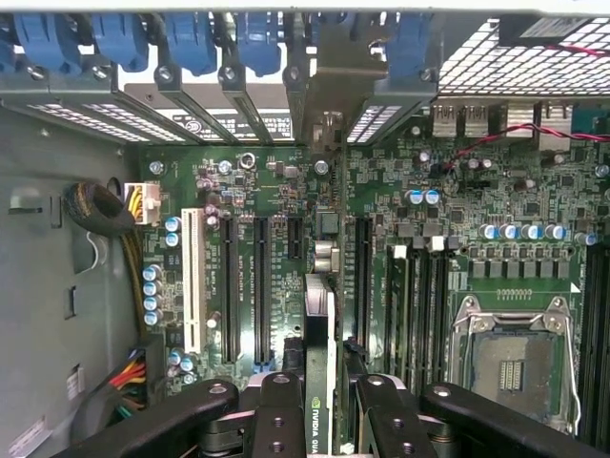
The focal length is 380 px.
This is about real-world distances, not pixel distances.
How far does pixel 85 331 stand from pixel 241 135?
128mm

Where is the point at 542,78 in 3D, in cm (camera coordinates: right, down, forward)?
(10.4, -6.8, 16.2)

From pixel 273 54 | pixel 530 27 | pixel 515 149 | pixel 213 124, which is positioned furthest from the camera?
pixel 515 149

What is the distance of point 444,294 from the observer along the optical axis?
22.9 cm

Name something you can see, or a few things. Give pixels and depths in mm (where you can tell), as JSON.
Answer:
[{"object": "motherboard", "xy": [477, 192], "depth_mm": 227}, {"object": "gpu", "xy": [321, 320]}]

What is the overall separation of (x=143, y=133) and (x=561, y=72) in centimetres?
19.2

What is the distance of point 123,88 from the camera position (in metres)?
0.12

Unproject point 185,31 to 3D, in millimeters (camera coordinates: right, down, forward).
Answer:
(-32, -55, 101)

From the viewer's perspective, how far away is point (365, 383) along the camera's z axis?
0.11 meters

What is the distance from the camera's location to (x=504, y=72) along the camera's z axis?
15.7 cm

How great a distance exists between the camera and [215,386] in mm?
100

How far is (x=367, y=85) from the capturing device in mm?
117

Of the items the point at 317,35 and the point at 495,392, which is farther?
the point at 495,392

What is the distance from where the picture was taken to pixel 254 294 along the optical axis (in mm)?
232

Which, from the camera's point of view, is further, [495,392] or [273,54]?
[495,392]

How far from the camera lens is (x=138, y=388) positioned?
214 millimetres

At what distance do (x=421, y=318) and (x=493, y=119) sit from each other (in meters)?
0.12

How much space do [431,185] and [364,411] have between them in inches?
6.56
